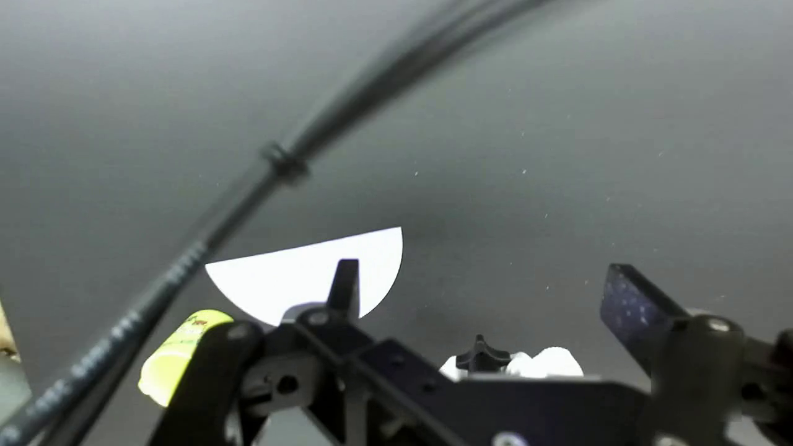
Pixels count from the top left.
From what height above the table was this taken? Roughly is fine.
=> ~51 centimetres
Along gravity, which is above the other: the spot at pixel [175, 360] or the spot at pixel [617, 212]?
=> the spot at pixel [175, 360]
